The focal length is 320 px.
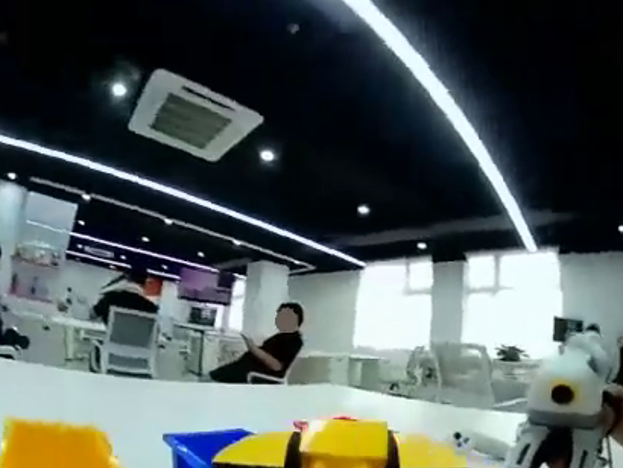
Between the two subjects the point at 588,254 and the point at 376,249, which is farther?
the point at 376,249

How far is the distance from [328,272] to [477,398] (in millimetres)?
5017

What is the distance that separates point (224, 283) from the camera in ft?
10.725

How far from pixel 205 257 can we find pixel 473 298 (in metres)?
4.778

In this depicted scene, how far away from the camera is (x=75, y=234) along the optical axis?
4.765 meters

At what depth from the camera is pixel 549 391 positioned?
18.5 centimetres

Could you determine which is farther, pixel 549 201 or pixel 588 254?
pixel 588 254

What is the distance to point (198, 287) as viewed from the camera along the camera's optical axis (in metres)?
3.209

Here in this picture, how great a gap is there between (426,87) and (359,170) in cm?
161.7

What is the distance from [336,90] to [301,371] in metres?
3.461

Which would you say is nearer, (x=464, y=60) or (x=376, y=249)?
(x=464, y=60)

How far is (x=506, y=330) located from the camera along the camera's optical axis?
13.024 feet

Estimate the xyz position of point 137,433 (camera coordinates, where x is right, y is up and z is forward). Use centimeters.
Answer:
(-29.7, -31.1, 39.5)

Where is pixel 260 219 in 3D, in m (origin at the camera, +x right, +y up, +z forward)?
(-0.727, 0.215, 4.570)

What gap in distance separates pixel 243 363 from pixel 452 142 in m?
2.657

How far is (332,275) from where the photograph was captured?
632.6cm

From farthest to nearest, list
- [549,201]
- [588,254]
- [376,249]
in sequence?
[376,249], [588,254], [549,201]

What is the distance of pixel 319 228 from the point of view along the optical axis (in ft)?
16.294

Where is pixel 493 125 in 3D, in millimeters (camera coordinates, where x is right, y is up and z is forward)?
(1506, 995, 2320)

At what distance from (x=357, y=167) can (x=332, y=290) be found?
335.7 cm

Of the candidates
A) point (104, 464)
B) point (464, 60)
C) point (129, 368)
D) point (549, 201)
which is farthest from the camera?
point (549, 201)

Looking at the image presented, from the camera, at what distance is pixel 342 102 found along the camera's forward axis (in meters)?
2.494

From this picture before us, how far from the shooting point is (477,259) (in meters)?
4.770
